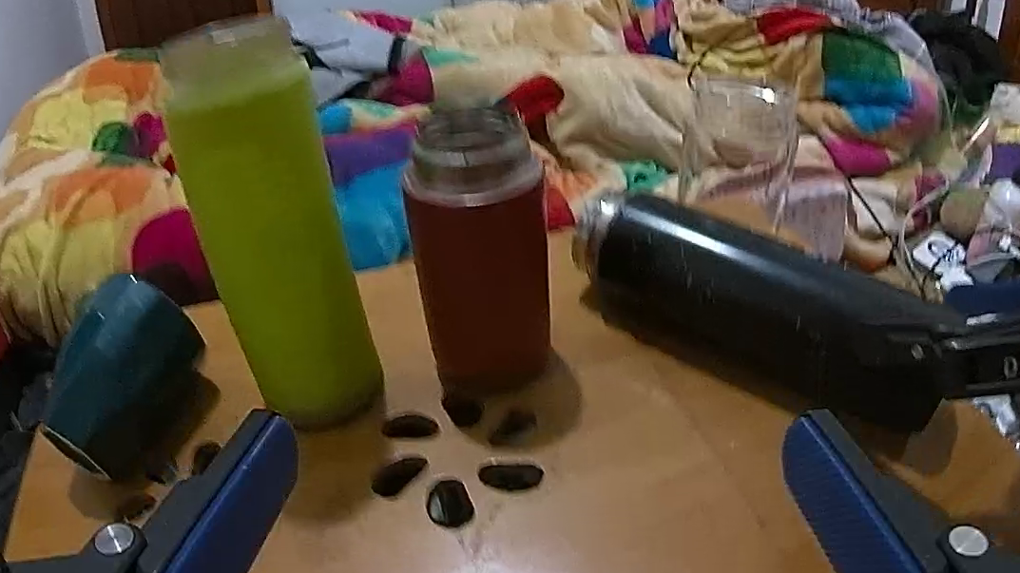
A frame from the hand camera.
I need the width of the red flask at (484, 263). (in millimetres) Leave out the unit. 56
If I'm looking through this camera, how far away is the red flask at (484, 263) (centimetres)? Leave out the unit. 23.7
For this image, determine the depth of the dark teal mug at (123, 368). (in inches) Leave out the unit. 8.5
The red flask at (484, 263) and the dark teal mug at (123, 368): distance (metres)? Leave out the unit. 0.179
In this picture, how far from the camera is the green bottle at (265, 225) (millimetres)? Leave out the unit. 204
